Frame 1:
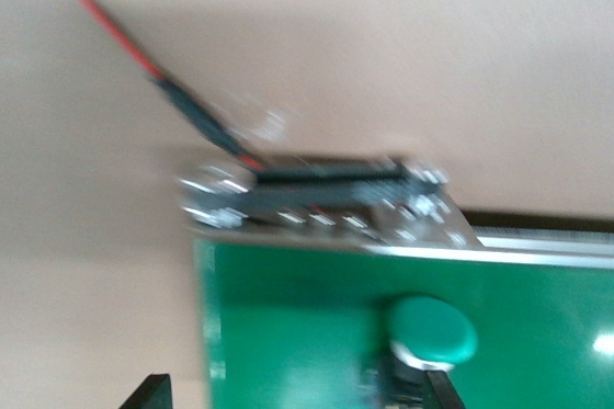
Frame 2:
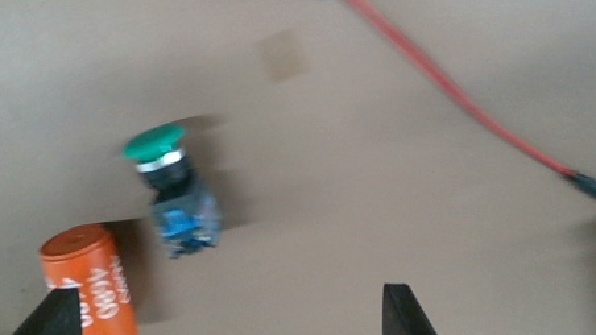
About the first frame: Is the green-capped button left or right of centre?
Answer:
Right.
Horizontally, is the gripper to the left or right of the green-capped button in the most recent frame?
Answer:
Right.
